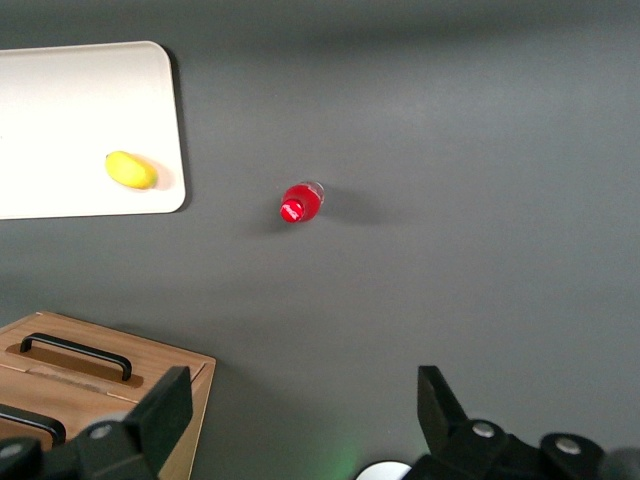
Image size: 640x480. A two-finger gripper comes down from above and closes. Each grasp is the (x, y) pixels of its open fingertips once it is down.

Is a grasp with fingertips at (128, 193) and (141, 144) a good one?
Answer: Yes

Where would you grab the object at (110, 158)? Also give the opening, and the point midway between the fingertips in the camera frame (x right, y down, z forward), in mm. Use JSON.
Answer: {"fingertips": [[123, 189], [145, 150]], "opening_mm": 77, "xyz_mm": [-309, -114, 623]}

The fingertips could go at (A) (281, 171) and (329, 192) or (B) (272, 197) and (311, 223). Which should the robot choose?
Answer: B

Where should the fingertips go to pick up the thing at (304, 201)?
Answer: [[299, 231], [300, 183]]

